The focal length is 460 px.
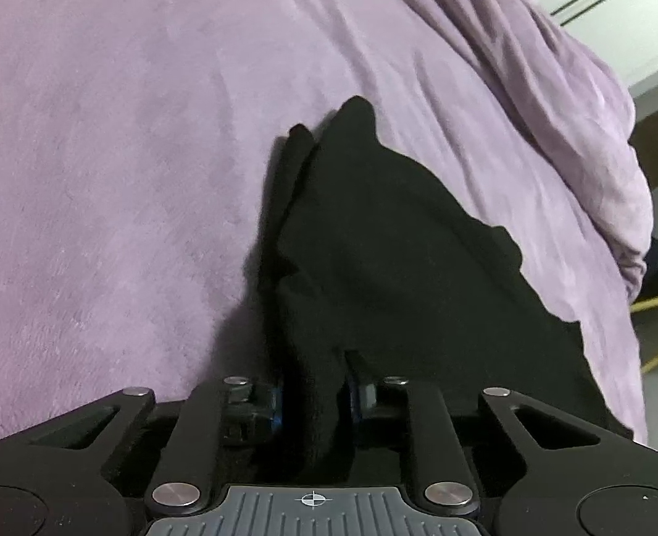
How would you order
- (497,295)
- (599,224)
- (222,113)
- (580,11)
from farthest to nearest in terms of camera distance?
(580,11)
(599,224)
(497,295)
(222,113)

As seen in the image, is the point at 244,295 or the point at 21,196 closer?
the point at 21,196

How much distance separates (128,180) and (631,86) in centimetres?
219.6

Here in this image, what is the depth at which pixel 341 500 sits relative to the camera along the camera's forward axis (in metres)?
0.062

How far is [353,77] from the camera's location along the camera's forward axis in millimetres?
310

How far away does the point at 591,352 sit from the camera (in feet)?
1.466

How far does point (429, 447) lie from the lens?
7.5cm

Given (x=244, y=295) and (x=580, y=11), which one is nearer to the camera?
(x=244, y=295)

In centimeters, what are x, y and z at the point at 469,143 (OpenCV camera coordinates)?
(13.5, -11.8, 41.8)

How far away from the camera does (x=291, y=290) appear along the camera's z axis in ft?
0.549

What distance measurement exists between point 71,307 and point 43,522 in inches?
3.22

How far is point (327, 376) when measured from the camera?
14.9 cm

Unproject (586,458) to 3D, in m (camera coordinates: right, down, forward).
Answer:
(0.044, 0.033, 0.066)

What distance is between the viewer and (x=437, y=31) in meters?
0.557

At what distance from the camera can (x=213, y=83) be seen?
203 millimetres

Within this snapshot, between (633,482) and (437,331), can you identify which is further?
(437,331)

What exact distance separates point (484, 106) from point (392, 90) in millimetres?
254

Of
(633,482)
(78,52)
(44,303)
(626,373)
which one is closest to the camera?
(633,482)

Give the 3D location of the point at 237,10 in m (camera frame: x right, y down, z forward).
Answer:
(-0.054, -0.154, 0.243)

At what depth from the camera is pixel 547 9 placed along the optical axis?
1.550m

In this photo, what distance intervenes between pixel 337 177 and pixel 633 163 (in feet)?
2.712

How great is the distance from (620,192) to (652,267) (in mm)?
1541

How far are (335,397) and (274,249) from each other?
0.063 meters
